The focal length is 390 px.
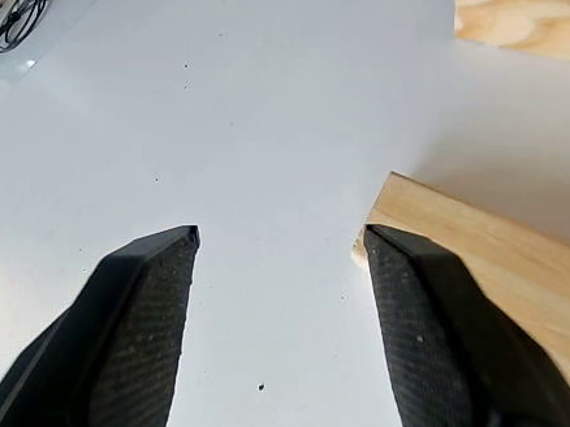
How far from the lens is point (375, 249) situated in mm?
98

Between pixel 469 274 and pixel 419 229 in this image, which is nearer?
pixel 469 274

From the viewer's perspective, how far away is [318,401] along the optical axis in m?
0.138

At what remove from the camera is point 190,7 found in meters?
0.317

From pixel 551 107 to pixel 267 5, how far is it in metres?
0.192

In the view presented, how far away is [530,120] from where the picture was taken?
0.151m

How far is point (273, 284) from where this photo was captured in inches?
6.56

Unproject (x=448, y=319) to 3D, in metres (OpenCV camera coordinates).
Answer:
(0.025, 0.016, 0.062)

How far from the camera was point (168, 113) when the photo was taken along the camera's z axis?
26.0 cm

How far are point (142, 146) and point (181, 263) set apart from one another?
0.189 m

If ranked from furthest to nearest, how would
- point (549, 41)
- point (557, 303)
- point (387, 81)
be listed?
1. point (387, 81)
2. point (549, 41)
3. point (557, 303)

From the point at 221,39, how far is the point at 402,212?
201 mm

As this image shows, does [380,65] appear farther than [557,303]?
Yes

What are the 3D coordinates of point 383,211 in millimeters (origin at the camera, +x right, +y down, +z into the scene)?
(35, -1, 140)

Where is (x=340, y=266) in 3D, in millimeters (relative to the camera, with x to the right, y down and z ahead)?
(22, 21, 158)

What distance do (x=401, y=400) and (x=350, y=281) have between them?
7.3 cm

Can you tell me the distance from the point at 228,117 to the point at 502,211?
0.152 m

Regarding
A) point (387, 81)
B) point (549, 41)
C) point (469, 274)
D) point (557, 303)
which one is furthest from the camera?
point (387, 81)

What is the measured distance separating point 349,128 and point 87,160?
0.193m

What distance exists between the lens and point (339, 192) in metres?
0.175

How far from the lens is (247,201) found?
0.195 m

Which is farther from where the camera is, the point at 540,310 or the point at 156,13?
the point at 156,13

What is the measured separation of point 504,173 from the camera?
0.146 m
